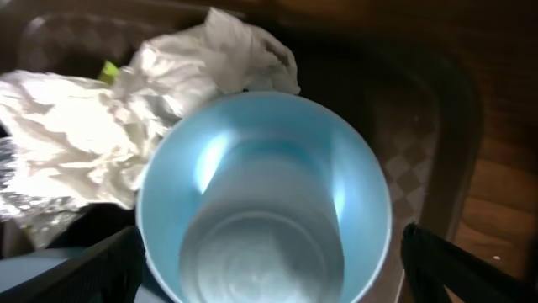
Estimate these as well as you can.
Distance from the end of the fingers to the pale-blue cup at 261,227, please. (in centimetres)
Around 1.5 cm.

